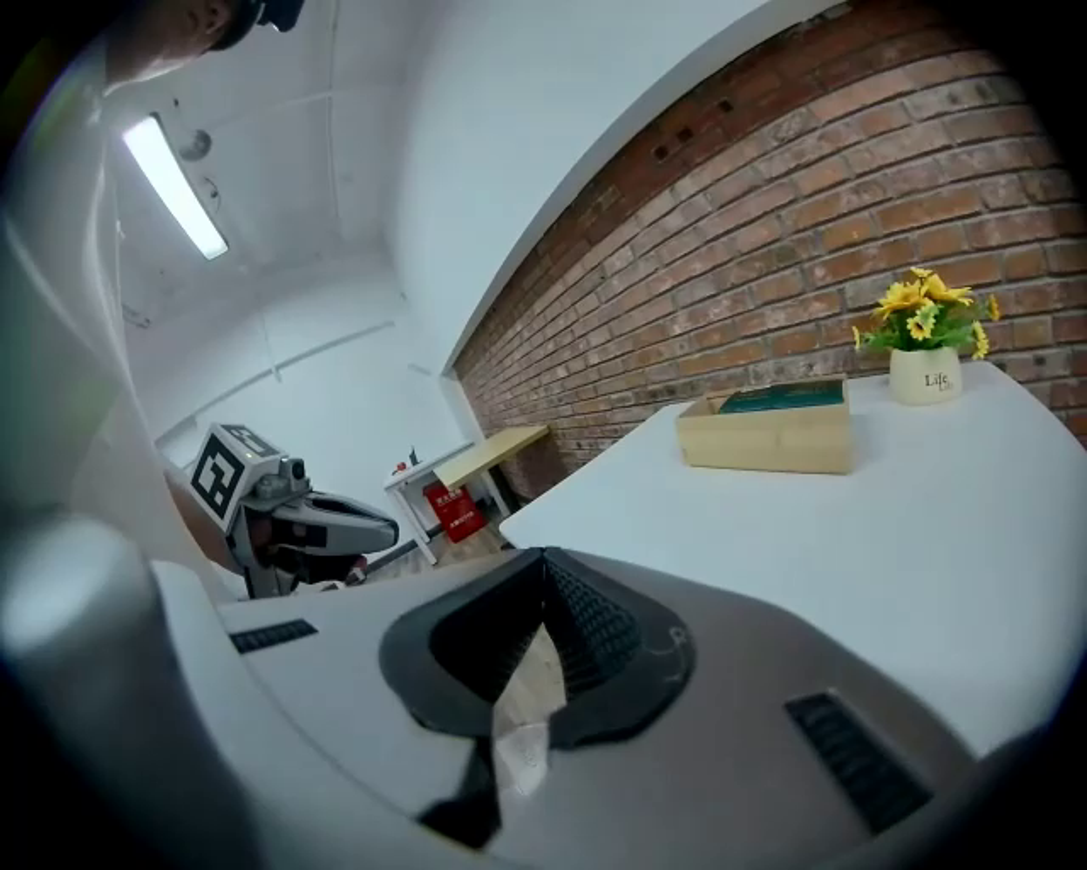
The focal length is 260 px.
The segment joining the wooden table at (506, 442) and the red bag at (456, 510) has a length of 104.8 cm.
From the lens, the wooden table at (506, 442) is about 146.7 cm away.
